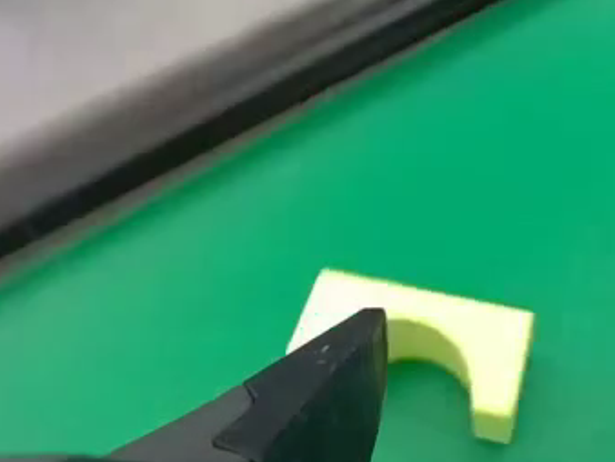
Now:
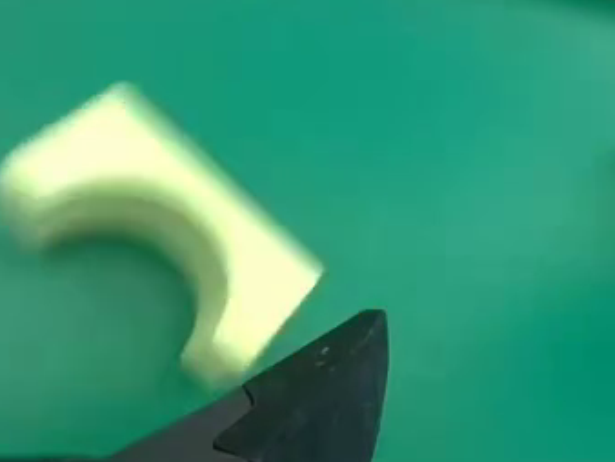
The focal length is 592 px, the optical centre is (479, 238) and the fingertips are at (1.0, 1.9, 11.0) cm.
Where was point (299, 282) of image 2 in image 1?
[514, 331]
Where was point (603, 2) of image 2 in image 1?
out of view
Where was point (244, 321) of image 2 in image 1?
[489, 382]
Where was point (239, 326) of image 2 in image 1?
[487, 388]
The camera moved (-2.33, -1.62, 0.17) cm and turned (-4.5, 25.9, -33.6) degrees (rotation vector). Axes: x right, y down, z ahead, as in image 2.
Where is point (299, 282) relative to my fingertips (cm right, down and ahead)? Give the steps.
In image 1: (514, 331)
Lens distortion: small
Corrected for the turn = (514, 331) rotated by (4.5, -25.9, 33.6) degrees = (200, 214)
Parallax in x = 200 − 299 = -99 px
Pixels from centre = 200 − 479 = -279 px
Depth = (focal length × move right − pixels from centre × move ahead) / parallax = (592 × (-2.33) − (-279) × 0.17) / (-99) = (-1379.36 − (-47.43)) / (-99) = -1331.93 / (-99) = 13.5 cm
Right of the camera = (x − centre x) × depth / focal length = (299 − 479) × 13.5 / 592 = -4.1 cm
Down from the camera = (y − centre y) × depth / focal length = (282 − 238) × 13.5 / 592 = 1.0 cm
From the fingertips = (right, down, depth) − fingertips = (-4.1, 1.0, 13.5) − (1.0, 1.9, 11.0) = (-5.1, -0.9, 2.5) cm
Between the fingers? no
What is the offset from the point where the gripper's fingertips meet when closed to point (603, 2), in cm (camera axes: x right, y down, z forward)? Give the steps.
In image 1: out of view, so can't triangulate
Estimated depth ≈ 30.2 cm
Right of the camera = (x − centre x) × depth / focal length = (603 − 479) × 30.2 / 592 = 6.3 cm
Down from the camera = (y − centre y) × depth / focal length = (2 − 238) × 30.2 / 592 = -12.0 cm
From the fingertips = (right, down, depth) − fingertips = (6.3, -12.0, 30.2) − (1.0, 1.9, 11.0) = (5.3, -13.9, 19.2) cm
Between the fingers? no
